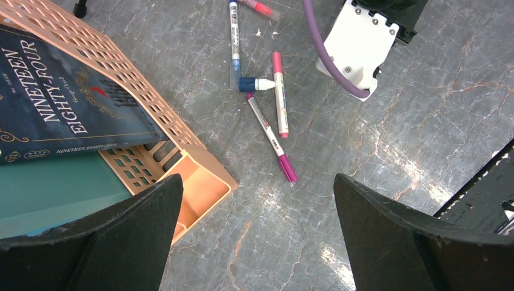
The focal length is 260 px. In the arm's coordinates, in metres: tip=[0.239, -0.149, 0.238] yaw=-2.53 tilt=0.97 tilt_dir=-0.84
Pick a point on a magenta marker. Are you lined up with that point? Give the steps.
Magenta marker: pixel (286, 166)
Going straight down, the gripper lands at: (286, 171)
Error right in the picture ≈ 0.000 m
Error up in the picture ≈ 0.007 m
Picture right, in the arm's axes = (cos(yaw), sin(yaw)) = (cos(-2.53), sin(-2.53)) = (-0.819, -0.574)
Picture up, in the arm's axes = (-sin(yaw), cos(yaw)) = (0.574, -0.819)
Move = error right × picture right + error up × picture up = 0.000 × (-0.819, -0.574) + 0.007 × (0.574, -0.819) = (0.004, -0.006) m
New position = tip + move = (0.239, -0.149) + (0.004, -0.006) = (0.243, -0.155) m
Distance to move = √(0.004² + (-0.006)²) = 0.007 m
Lined up (within 0.02 m)? 0.007 < 0.02, so yes
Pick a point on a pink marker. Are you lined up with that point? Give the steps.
Pink marker: pixel (277, 60)
Going straight down, the gripper lands at: (286, 171)
Error right in the picture ≈ -0.011 m
Error up in the picture ≈ 0.157 m
Picture right, in the arm's axes = (cos(yaw), sin(yaw)) = (cos(-2.53), sin(-2.53)) = (-0.819, -0.574)
Picture up, in the arm's axes = (-sin(yaw), cos(yaw)) = (0.574, -0.819)
Move = error right × picture right + error up × picture up = -0.011 × (-0.819, -0.574) + 0.157 × (0.574, -0.819) = (0.099, -0.122) m
New position = tip + move = (0.239, -0.149) + (0.099, -0.122) = (0.338, -0.271) m
Distance to move = √(0.099² + (-0.122)²) = 0.157 m
Lined up (within 0.02 m)? 0.157 ≥ 0.02, so no
